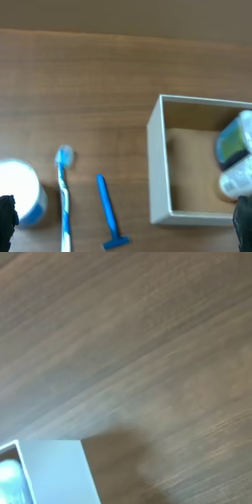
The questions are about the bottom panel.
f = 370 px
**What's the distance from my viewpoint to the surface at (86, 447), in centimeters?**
46.8 cm

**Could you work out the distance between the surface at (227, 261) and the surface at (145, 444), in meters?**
0.234 m

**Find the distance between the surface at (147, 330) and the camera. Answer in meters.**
0.457 m

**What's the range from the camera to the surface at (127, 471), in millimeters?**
438 mm

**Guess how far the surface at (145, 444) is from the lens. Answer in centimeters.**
43.3 cm

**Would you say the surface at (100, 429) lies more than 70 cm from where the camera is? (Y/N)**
N

